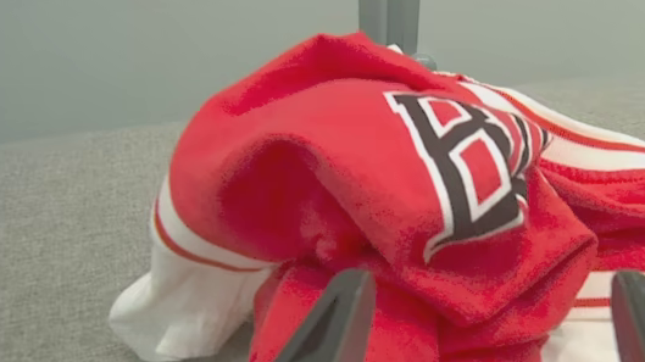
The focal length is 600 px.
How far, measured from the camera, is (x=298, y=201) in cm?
14.8

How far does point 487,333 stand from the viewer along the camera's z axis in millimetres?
132

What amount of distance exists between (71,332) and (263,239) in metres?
0.105

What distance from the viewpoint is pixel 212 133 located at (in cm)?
16.7

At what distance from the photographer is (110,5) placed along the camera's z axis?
1.885ft

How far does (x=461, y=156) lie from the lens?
0.135 metres

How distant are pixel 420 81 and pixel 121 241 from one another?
0.478 feet

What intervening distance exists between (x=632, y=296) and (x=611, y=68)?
752 millimetres

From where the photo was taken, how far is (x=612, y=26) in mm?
705

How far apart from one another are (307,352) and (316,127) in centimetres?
6.8

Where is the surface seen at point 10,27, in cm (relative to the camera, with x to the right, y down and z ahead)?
(-24.9, -12.3, 56.8)

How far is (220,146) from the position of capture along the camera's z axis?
6.15 inches

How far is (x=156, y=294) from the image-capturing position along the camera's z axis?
7.38 inches

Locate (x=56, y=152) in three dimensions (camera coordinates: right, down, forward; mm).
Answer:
(-126, -12, 328)

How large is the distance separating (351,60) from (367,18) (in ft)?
1.546

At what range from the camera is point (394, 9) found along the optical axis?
2.084ft

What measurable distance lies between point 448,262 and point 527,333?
0.087 ft

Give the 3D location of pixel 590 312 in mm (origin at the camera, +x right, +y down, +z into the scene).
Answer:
(77, 38, 158)
